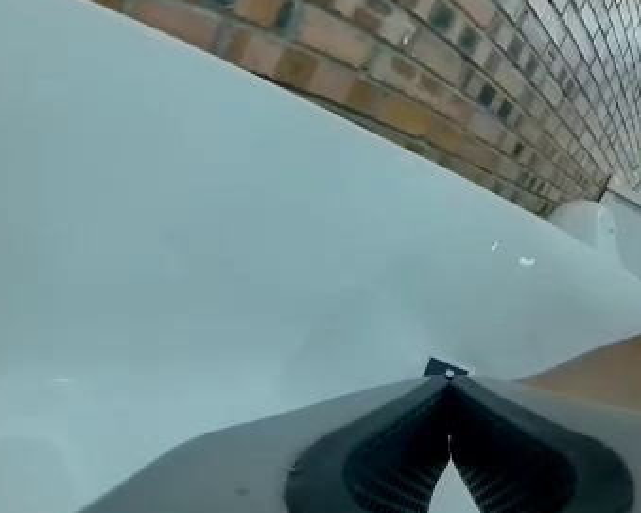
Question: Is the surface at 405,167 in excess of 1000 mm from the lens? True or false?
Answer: False.

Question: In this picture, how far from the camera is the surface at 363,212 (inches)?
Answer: 17.7 in.

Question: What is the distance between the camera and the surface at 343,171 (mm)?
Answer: 404 mm.

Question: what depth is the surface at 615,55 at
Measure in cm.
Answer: 43.0 cm.

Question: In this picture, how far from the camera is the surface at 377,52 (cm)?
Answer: 36.2 cm.

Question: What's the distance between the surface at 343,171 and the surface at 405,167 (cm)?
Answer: 11.0 cm.

